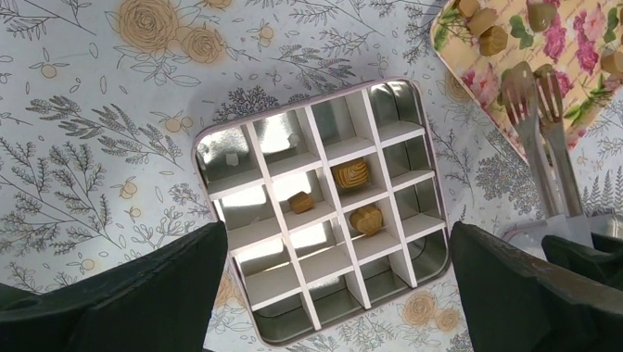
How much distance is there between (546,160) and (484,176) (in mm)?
85

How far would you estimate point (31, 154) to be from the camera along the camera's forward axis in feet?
1.012

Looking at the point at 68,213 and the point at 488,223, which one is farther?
the point at 488,223

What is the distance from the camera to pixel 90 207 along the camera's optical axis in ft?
1.060

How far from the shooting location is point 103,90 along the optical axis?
312 mm

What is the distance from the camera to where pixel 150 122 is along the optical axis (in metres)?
0.323

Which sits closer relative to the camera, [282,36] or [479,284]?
[479,284]

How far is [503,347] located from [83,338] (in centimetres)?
9.4

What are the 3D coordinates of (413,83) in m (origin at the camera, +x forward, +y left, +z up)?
(0.312, -0.082, 0.073)

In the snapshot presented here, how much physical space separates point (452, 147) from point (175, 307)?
1.114 ft

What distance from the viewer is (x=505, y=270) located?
0.313 ft

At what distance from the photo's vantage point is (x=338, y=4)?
1.118 ft

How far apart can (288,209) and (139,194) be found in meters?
0.120

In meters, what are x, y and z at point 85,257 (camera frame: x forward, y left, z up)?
(0.329, 0.178, -0.065)

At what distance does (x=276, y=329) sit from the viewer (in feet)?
1.102

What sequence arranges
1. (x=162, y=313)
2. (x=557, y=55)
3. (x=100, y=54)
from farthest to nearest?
(x=557, y=55)
(x=100, y=54)
(x=162, y=313)

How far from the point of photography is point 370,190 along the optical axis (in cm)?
33.4

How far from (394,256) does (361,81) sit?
0.532 feet

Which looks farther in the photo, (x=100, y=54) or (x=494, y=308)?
(x=100, y=54)

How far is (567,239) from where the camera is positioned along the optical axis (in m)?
0.308

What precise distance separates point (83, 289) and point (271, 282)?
0.258 meters

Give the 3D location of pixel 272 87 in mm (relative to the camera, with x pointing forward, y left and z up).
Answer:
(340, 32, 74)

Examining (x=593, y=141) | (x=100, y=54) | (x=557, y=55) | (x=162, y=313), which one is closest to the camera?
(x=162, y=313)
